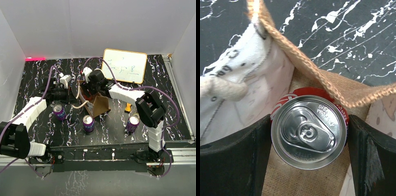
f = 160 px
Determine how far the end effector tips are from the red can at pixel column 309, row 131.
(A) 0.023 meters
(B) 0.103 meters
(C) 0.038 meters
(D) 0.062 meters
C
